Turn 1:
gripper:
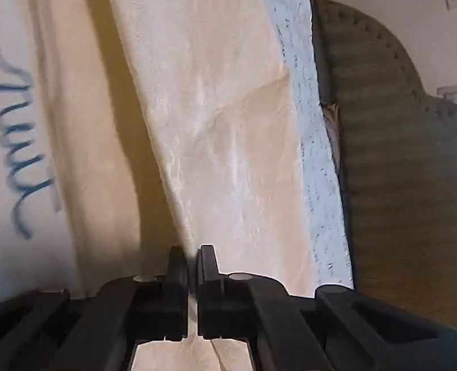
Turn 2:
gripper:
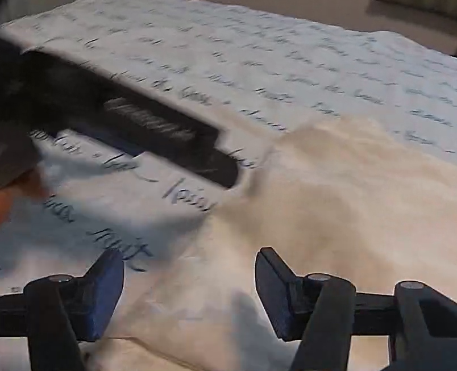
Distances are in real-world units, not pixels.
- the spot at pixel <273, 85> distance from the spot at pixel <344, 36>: 28 cm.
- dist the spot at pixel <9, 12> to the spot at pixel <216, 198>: 102 cm.
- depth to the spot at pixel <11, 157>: 17 cm.
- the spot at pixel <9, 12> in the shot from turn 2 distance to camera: 96 cm.
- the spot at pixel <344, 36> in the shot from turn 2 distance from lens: 66 cm.
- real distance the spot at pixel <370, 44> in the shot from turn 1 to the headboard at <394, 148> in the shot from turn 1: 37 cm.
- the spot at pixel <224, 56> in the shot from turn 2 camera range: 52 cm.
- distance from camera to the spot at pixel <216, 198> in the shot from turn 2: 26 cm.
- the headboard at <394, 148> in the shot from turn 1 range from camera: 143 cm.
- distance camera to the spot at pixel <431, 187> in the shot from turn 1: 142 cm.
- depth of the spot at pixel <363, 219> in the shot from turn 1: 152 cm.
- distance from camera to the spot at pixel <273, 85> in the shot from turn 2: 46 cm.
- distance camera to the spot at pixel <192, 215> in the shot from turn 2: 25 cm.
